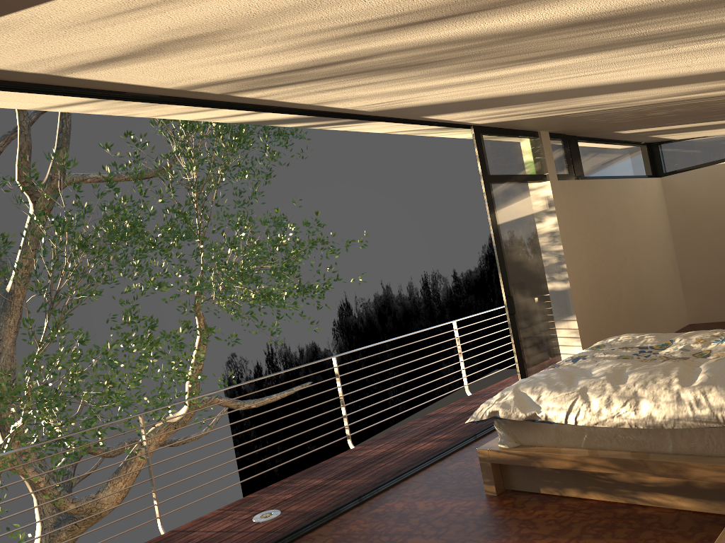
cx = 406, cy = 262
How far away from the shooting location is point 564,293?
19.9 ft

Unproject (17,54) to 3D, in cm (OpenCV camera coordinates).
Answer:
(-147, -78, 236)

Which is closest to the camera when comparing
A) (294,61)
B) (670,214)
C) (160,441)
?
(294,61)

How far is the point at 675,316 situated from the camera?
796 cm

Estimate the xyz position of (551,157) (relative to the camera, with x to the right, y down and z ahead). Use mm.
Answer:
(1435, -1039, 6193)

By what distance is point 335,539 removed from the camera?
3.36 meters

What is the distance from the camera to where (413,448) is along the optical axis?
4.80 metres

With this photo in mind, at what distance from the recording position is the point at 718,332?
12.6 ft

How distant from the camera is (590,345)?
244 inches

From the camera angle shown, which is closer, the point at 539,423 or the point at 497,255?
the point at 539,423

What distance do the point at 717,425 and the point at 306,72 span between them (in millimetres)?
2471

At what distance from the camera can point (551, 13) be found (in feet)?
7.50

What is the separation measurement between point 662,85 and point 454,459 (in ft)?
9.35

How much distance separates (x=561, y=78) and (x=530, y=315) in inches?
99.7

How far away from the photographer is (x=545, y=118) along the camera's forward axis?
5.20m

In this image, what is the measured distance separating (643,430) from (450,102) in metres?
2.30

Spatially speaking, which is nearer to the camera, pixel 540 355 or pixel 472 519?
pixel 472 519

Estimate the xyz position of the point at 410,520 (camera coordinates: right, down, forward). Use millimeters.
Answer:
(20, 1421, 3435)

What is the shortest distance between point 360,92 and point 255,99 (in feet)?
1.97

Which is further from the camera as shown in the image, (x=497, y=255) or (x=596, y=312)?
(x=596, y=312)

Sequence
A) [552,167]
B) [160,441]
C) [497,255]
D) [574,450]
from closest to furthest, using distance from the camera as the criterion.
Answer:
[574,450] < [497,255] < [552,167] < [160,441]

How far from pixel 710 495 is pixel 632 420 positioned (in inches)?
17.9

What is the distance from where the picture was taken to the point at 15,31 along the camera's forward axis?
209cm
